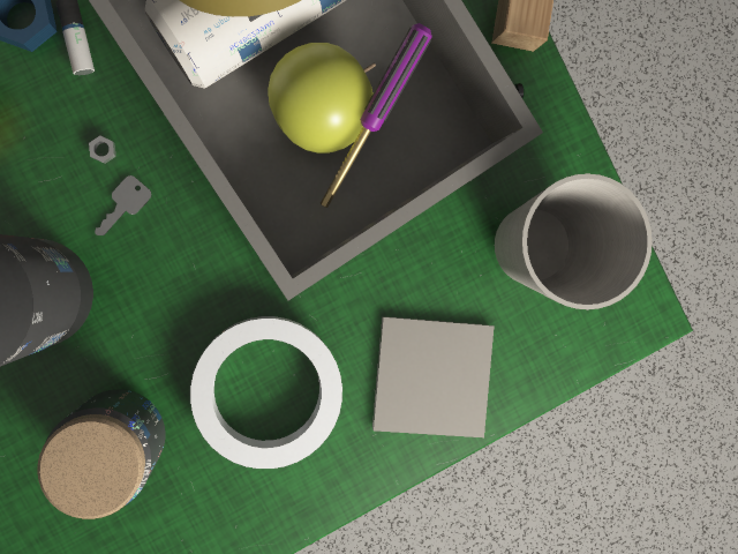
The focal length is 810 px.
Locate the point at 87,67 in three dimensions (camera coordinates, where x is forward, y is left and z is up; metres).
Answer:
(0.556, 0.193, 0.143)

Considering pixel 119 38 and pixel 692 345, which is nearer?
pixel 119 38

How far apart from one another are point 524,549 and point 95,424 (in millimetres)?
1182

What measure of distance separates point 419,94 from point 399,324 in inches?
6.68

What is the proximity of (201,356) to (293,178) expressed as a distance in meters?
0.144

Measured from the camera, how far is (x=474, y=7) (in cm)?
60.3

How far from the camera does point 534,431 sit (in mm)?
1489

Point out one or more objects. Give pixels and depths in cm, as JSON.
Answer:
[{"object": "tile", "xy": [432, 377], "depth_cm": 59.6}, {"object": "cup", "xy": [578, 241], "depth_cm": 59.7}, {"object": "battery", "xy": [75, 37], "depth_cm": 55.3}]

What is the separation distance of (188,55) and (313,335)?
20.3 cm

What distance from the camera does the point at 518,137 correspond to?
53.2cm

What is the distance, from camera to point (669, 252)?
151.6 cm

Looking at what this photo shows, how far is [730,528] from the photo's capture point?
154.2cm

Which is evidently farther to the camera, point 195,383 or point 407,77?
point 195,383

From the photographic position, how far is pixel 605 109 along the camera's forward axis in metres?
1.495

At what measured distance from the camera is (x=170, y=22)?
0.507m

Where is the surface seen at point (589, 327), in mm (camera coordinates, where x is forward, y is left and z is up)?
(619, -168, -38)

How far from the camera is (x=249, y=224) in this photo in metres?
0.511

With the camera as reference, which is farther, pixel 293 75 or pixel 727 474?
pixel 727 474
